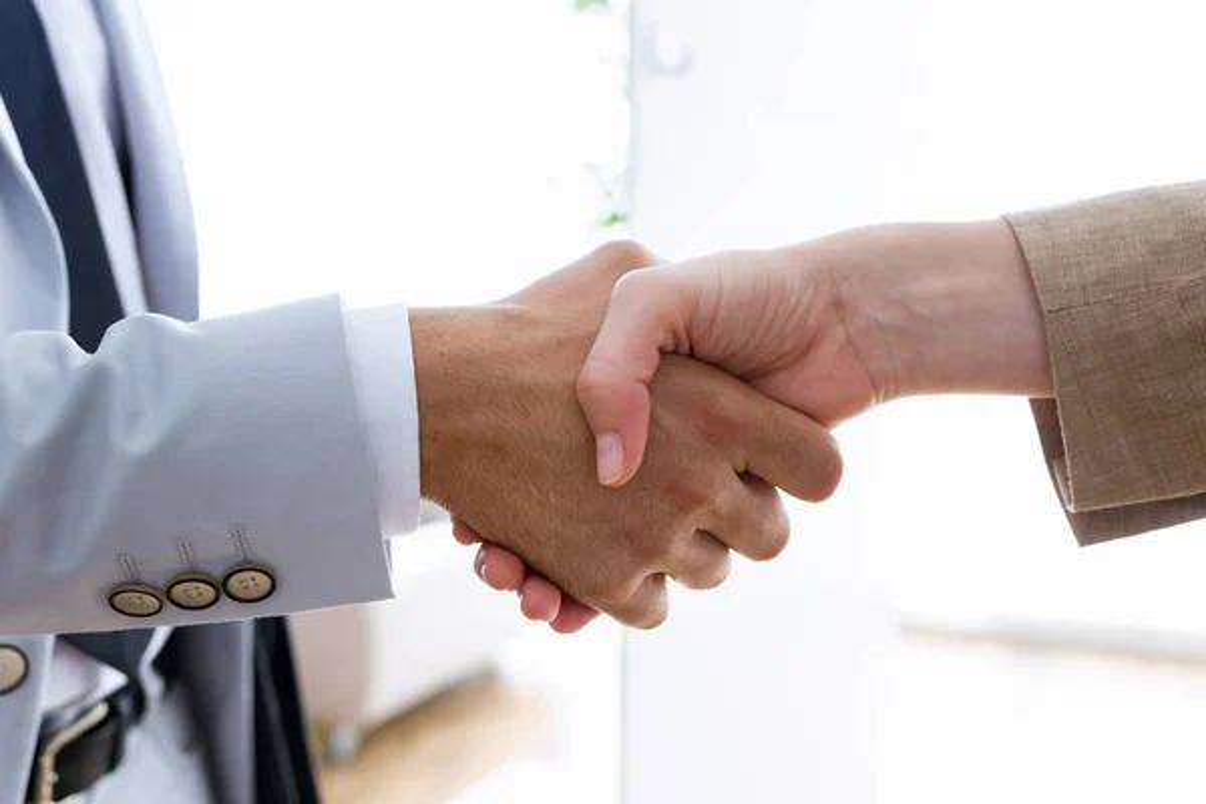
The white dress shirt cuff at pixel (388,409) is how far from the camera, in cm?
The depth is 58.9 cm.
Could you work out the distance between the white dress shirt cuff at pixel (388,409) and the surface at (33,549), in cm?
I'd say 11.4 cm.
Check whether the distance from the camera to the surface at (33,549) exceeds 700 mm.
no
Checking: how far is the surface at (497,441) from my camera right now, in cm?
It's roughly 62.6 cm from the lens.
